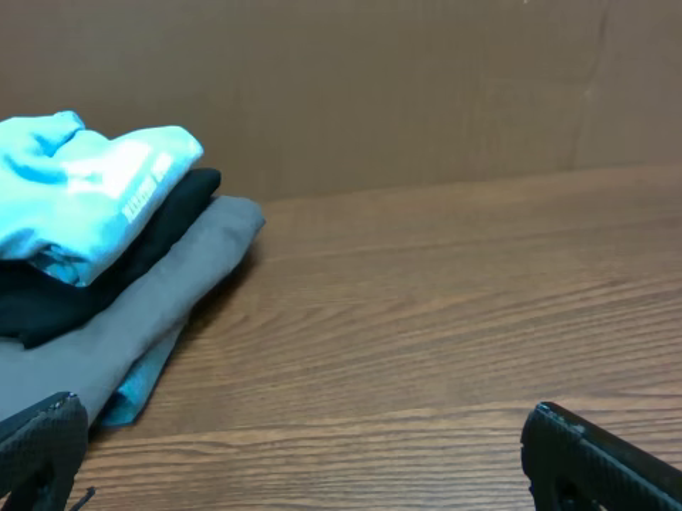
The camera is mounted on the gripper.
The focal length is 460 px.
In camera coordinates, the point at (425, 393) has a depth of 314 mm.
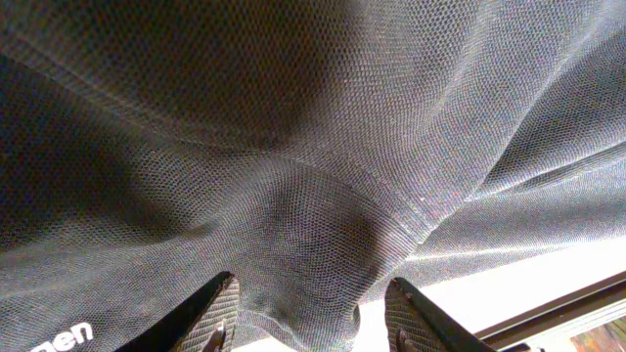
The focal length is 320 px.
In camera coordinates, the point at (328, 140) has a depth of 76 mm.
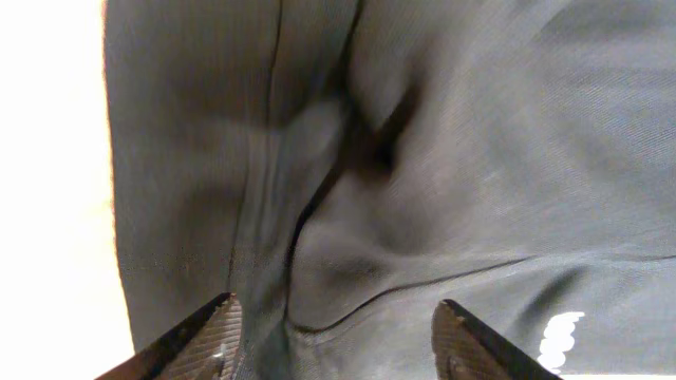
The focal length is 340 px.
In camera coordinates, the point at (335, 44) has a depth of 119 mm.
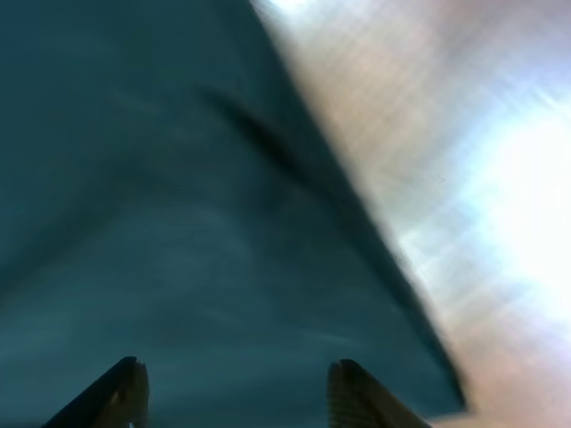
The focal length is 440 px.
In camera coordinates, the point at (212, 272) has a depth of 157 mm.
